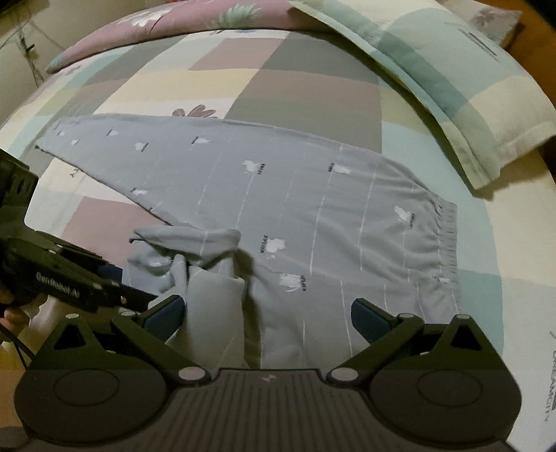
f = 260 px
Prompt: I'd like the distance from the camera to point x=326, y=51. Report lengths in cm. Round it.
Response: 48 centimeters

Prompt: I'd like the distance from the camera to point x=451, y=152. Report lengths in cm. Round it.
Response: 31 centimeters

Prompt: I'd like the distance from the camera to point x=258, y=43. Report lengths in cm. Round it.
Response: 51 centimeters

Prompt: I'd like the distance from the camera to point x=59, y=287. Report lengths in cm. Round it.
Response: 14 centimeters

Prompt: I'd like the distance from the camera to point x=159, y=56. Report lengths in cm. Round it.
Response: 53 centimeters

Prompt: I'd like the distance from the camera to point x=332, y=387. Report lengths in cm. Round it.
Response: 5 centimeters

